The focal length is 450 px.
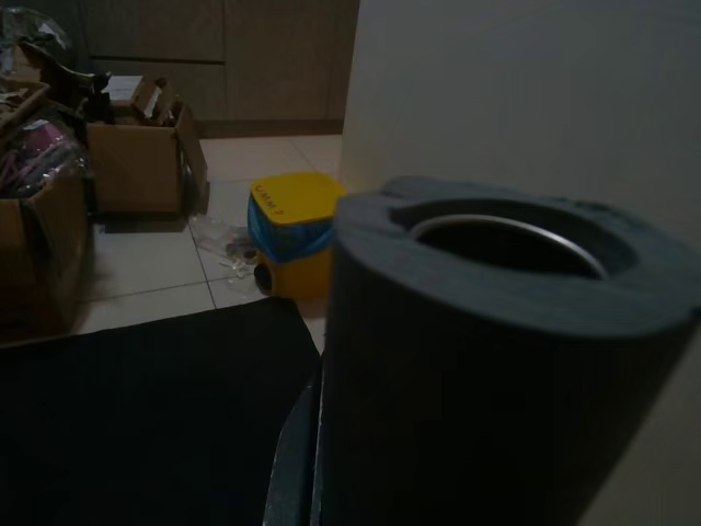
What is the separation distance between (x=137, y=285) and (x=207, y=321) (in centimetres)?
22.1

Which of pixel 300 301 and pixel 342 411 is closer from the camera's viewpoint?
pixel 342 411

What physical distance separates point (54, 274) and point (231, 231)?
0.503 metres

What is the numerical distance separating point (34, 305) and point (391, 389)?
1035 mm

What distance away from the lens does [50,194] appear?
0.854 m

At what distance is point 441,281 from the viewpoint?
62 millimetres

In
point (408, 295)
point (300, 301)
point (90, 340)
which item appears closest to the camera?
point (408, 295)

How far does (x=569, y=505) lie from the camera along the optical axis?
0.255ft

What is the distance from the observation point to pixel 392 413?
0.066 m

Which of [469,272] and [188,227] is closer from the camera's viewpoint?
[469,272]

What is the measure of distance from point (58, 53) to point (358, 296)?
1.504m

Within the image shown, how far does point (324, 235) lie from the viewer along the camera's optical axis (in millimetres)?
1023

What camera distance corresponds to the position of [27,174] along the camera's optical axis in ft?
2.823

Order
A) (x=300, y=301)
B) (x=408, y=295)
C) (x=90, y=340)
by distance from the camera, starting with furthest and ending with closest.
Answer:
1. (x=300, y=301)
2. (x=90, y=340)
3. (x=408, y=295)

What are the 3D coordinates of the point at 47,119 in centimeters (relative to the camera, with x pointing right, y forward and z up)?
(-61.6, 90.9, 27.9)

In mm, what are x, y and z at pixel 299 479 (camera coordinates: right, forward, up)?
(-8, 70, -35)

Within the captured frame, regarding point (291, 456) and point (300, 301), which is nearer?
point (291, 456)

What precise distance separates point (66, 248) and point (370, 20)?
78.0cm

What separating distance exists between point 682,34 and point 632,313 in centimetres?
50.7

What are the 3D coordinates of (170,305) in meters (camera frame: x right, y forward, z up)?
(-0.432, 1.074, -0.118)

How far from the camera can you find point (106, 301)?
3.453ft

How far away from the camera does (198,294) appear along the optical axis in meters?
1.114

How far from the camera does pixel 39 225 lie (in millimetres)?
819
